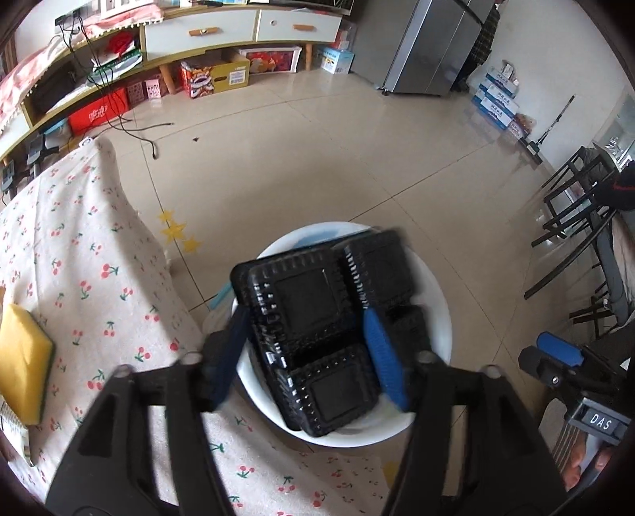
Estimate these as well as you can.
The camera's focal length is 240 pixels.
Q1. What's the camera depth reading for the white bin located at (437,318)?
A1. 7.9 in

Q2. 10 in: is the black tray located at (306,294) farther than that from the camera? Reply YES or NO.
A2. NO

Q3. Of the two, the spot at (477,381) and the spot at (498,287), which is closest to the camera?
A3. the spot at (477,381)

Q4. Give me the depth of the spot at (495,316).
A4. 23.4 in

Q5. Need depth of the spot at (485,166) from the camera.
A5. 42.0 in

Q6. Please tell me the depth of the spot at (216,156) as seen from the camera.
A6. 25.9 in

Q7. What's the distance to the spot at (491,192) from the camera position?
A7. 36.9 in

